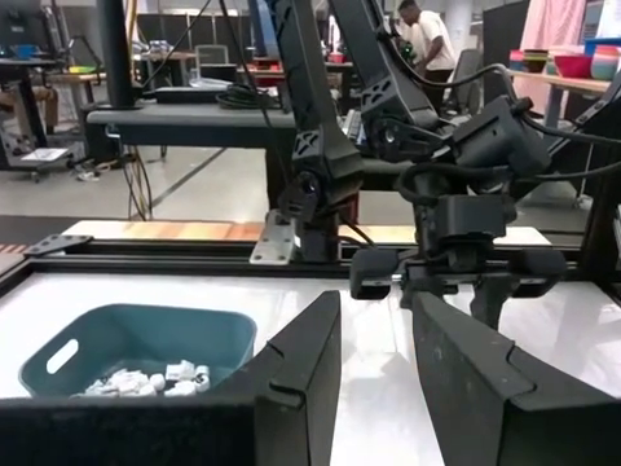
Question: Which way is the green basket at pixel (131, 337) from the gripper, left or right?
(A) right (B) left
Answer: (B) left

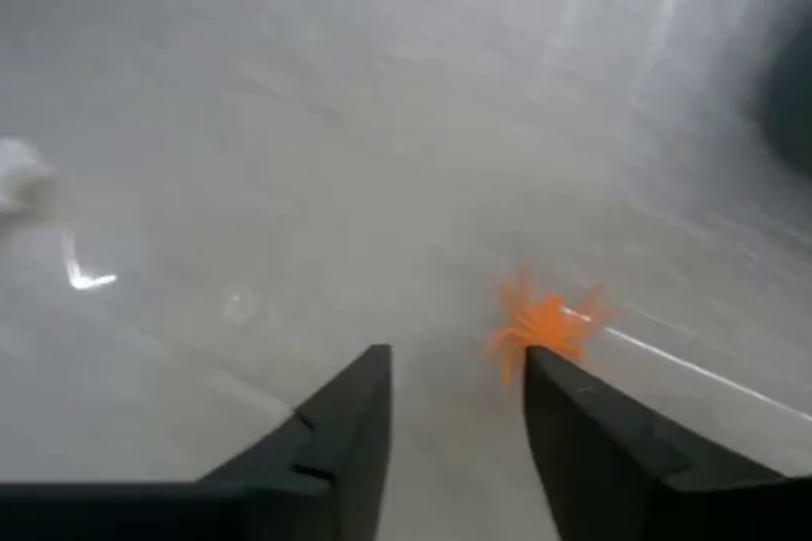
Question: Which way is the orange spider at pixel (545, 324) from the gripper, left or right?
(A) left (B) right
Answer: (B) right

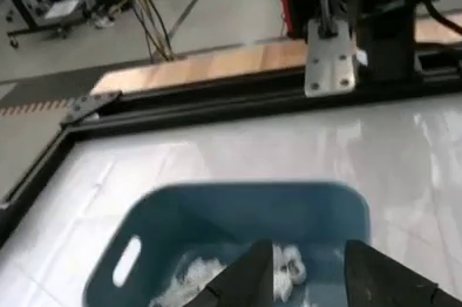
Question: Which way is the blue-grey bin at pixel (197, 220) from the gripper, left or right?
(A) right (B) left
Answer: (B) left

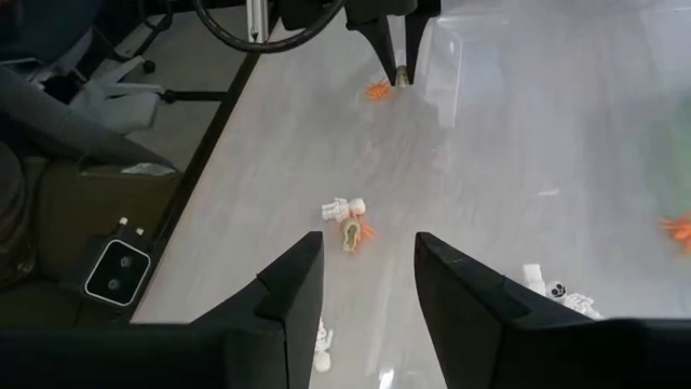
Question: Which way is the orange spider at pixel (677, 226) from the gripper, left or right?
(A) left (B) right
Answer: (B) right

